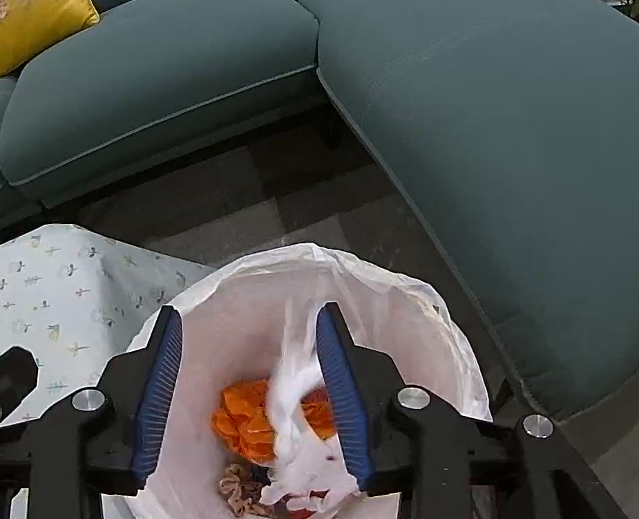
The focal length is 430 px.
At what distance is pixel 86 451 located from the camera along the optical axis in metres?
0.067

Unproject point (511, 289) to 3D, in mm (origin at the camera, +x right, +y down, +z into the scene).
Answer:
(211, 36, 436)

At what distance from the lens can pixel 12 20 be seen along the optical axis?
73.8cm

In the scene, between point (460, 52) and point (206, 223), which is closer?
point (460, 52)

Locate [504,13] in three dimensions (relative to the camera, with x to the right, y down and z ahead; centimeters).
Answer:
(35.9, -42.8, 63.8)

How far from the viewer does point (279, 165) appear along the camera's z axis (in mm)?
1067

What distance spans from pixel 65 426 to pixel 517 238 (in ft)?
1.522

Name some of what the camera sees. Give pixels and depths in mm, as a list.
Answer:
- white bin bag [389,294]: 329 mm
- blurred white cloth [300,412]: 404 mm
- small brownish scrap [241,488]: 383 mm

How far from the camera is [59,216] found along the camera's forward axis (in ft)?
3.172

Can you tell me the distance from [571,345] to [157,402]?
42.4cm

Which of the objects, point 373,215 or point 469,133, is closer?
point 469,133

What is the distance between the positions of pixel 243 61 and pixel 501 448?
792 millimetres

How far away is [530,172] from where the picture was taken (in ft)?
1.528

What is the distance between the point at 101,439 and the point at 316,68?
817mm

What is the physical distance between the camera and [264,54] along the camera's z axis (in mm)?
738

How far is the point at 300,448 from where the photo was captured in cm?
38.5

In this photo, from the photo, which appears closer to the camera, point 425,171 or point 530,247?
point 530,247

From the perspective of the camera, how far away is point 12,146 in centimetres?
66.0
